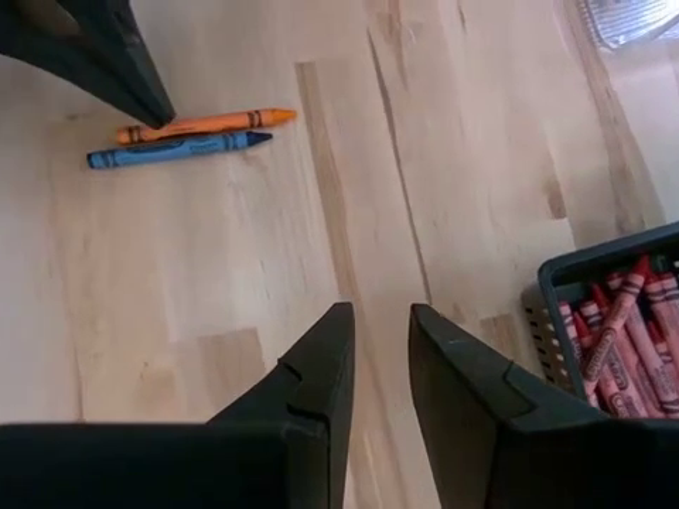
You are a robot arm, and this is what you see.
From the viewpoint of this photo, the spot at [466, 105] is 25.3 cm away.
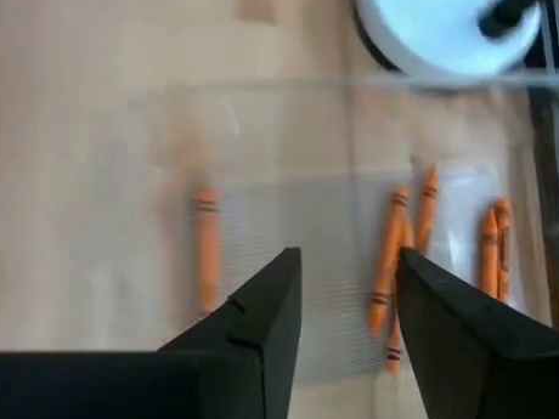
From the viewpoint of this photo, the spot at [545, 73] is 25.5 cm away.
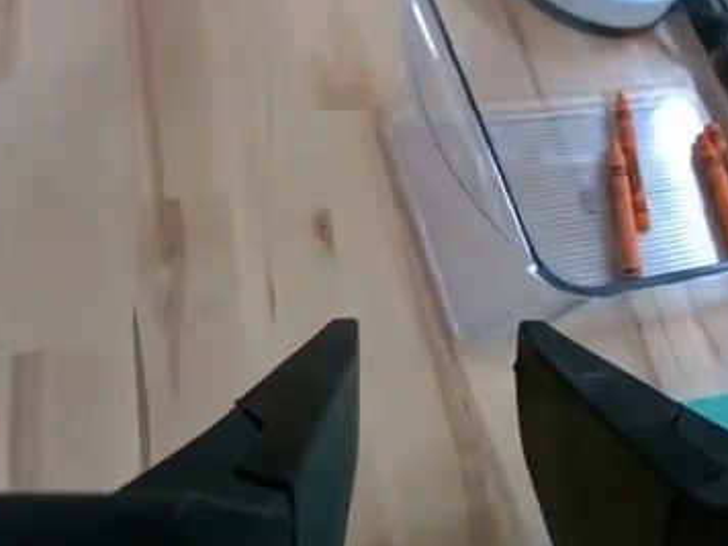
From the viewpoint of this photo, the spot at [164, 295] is 27.5 cm away.
